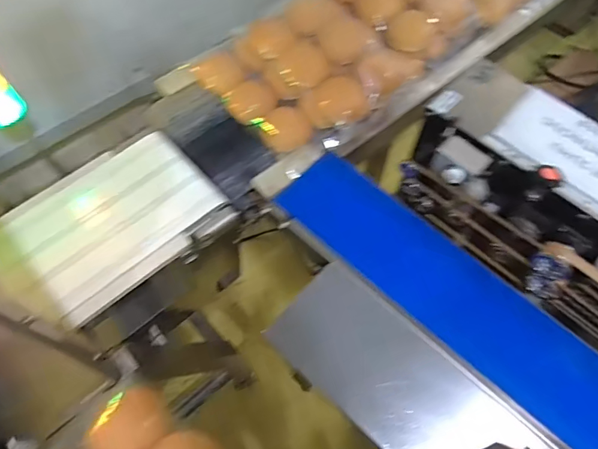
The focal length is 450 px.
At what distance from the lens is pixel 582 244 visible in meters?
0.580

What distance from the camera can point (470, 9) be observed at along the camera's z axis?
1006mm

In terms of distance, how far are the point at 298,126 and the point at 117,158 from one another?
34.5cm

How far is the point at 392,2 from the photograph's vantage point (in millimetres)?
1014

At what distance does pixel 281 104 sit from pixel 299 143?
0.094 m

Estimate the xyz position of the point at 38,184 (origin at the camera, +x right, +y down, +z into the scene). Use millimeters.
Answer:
(-665, -99, 1194)

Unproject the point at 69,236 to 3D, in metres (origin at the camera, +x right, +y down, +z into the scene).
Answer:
(-0.382, 0.021, 0.771)

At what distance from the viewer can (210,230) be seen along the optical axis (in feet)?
2.621

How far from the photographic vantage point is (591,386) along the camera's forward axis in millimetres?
611

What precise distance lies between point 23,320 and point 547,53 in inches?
85.50

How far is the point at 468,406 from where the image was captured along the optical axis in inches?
22.55

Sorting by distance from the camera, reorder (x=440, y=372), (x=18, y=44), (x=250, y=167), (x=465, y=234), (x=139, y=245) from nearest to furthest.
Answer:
(x=440, y=372)
(x=465, y=234)
(x=139, y=245)
(x=250, y=167)
(x=18, y=44)

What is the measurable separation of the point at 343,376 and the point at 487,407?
0.193 metres

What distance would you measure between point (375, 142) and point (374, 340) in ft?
2.004

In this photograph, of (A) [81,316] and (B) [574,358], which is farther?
(A) [81,316]

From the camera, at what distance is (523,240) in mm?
594

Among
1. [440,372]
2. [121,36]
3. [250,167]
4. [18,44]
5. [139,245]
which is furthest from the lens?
[121,36]

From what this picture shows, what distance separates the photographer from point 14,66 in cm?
112.5

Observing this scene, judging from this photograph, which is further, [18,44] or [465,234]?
[18,44]

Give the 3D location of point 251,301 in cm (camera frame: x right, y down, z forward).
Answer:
(-15.4, 25.3, 146.5)

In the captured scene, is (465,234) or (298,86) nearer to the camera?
(465,234)

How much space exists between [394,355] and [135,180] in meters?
0.547

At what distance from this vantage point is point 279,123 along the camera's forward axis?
0.912 meters
